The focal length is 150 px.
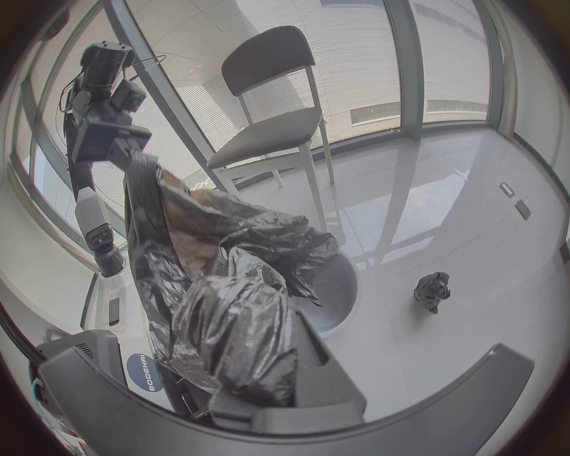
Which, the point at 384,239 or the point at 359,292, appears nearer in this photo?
the point at 359,292

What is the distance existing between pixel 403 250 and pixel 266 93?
1086 millimetres

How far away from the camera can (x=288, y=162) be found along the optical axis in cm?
42.3

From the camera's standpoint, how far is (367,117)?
2.860ft

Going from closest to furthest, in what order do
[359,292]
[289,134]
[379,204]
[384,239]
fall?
[359,292], [289,134], [384,239], [379,204]

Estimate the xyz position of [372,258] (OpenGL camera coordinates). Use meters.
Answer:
(0.337, -0.116, -0.533)

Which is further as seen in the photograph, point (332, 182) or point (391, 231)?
point (332, 182)

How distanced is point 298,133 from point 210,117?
0.83 m

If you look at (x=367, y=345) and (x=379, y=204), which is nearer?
(x=367, y=345)

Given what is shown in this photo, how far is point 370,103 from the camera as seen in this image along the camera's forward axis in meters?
0.79

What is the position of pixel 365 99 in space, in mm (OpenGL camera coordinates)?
(545, 874, -771)

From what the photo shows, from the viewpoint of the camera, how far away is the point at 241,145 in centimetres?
43.2

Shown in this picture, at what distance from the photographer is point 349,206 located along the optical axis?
715 mm

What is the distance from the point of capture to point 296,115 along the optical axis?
1.582ft

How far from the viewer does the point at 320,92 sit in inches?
29.82

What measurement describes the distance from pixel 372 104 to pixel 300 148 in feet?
3.18

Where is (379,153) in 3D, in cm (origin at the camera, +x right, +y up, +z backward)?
(64.5, 51.0, -87.6)

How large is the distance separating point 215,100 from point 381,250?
3.915 feet

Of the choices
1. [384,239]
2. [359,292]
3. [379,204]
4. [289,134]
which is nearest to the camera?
[359,292]

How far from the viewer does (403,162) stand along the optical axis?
756mm

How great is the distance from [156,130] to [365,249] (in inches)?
54.55

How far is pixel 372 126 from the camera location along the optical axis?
0.92 metres

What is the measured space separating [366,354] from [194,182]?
1429 mm
